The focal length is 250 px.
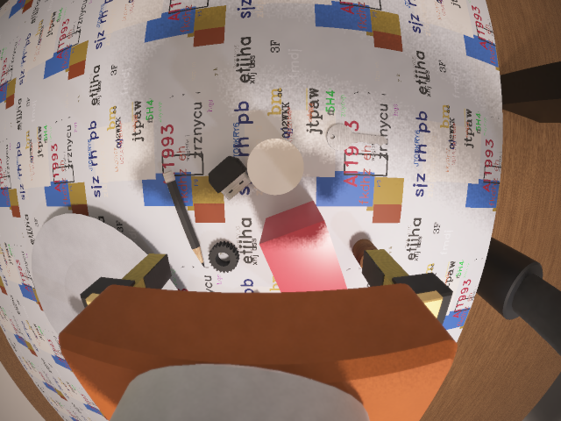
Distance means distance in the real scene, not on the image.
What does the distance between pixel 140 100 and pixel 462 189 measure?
31.8 cm

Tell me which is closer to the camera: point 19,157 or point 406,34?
point 406,34

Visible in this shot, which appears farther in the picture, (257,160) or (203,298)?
(257,160)

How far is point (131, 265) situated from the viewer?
0.716 feet

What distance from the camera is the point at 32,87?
182 millimetres

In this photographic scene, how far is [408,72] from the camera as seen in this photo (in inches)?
7.21

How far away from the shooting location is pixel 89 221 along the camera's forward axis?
0.201 m

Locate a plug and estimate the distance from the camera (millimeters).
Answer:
(229, 177), 196 millimeters

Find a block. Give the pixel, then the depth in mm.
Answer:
(301, 251), 158 mm

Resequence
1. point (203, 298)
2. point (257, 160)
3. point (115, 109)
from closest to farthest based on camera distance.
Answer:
point (203, 298), point (257, 160), point (115, 109)

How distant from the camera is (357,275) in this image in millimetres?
229

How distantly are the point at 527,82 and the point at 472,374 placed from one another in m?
2.074

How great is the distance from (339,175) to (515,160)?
1467 mm

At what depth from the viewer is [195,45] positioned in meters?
0.181

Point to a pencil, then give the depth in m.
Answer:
(183, 214), 0.208 m

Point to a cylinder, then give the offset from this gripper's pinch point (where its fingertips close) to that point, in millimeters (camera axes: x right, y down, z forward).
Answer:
(275, 167), offset (6, -54, 3)

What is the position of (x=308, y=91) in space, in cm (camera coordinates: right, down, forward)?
(2.3, -9.7, 19.1)

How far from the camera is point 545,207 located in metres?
1.005

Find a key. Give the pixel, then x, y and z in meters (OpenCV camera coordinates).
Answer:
(349, 138), at (0.056, -0.059, 0.196)

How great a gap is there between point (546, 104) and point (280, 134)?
1258 millimetres

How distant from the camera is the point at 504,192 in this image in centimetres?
99.5

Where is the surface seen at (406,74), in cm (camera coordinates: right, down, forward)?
(11.1, -12.0, 18.4)

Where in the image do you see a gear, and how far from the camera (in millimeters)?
(219,261), 221 millimeters
